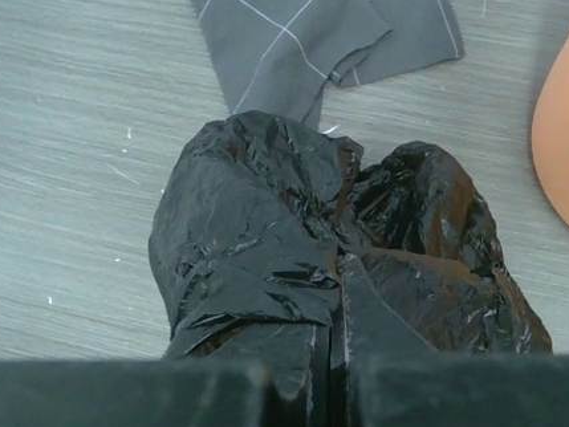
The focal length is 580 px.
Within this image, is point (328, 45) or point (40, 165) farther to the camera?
point (40, 165)

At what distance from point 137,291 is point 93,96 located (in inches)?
7.67

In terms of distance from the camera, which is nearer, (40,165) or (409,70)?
(409,70)

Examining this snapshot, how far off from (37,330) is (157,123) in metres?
0.214

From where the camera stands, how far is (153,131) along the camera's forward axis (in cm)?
55.3

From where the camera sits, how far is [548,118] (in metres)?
0.411

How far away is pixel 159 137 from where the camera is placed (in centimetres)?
55.0

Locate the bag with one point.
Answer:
[321,243]

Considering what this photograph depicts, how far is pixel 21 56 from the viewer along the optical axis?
0.592 metres

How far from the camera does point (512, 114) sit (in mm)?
495

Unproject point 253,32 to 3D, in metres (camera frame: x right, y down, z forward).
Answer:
(-0.027, -0.166, 0.527)

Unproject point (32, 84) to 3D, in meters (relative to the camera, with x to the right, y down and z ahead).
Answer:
(-0.245, -0.127, 0.585)

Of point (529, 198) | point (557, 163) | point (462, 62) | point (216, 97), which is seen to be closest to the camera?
point (557, 163)

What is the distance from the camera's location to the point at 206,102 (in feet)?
1.800

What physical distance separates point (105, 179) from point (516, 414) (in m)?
0.552

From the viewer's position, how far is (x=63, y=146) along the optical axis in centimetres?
56.6

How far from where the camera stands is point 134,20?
578 mm

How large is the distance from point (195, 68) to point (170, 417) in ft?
1.805
